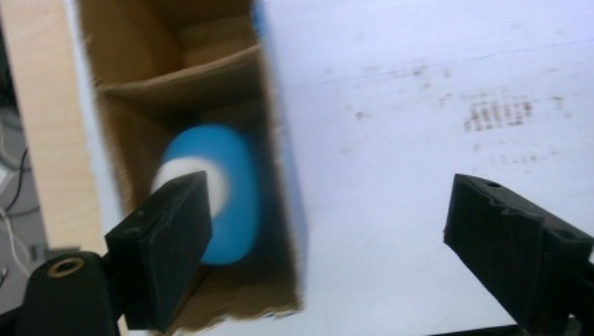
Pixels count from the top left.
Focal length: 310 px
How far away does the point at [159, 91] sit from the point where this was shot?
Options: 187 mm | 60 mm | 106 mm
187 mm

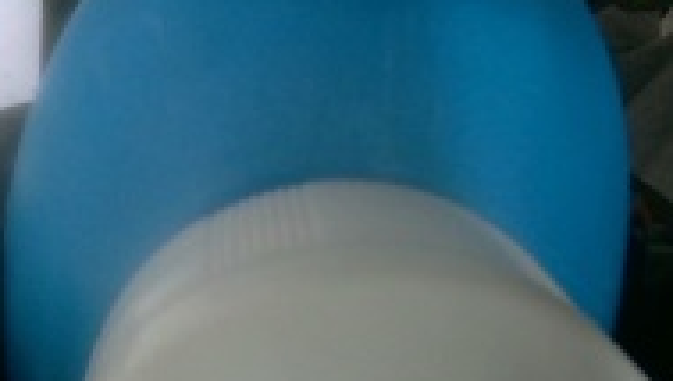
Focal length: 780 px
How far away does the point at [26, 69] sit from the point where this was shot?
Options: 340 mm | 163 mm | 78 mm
340 mm

